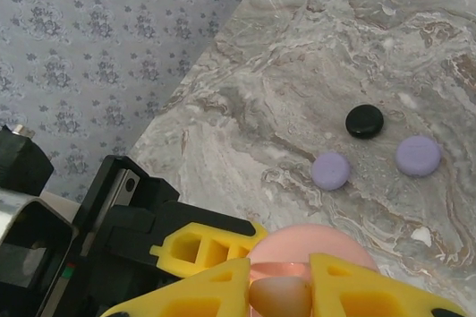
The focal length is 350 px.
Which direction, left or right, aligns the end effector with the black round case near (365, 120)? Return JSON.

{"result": "right"}

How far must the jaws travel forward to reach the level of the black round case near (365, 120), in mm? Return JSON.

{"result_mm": 351}

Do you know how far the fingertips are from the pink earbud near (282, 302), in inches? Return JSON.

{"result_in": 0.4}

